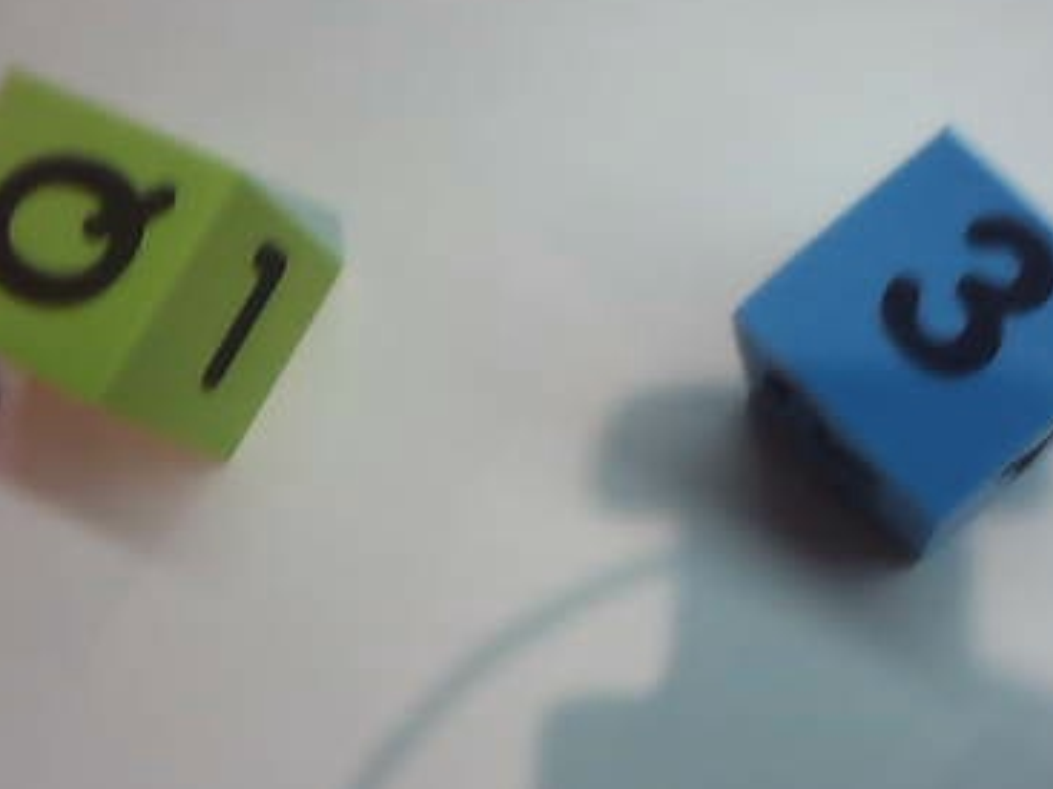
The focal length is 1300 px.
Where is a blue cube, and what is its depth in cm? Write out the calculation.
Pixel: (939, 337)
Edges: (822, 232), (1041, 451)
Size in pixels = √((1041 − 822)² + (451 − 232)²) = 310 px
True size ≈ 5.1 cm
Distance = focal length × true size / size in pixels = 1300 × 5.1 / 310 = 21.4 cm
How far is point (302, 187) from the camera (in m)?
0.29
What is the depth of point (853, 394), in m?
0.21
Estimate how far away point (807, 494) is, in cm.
26.1
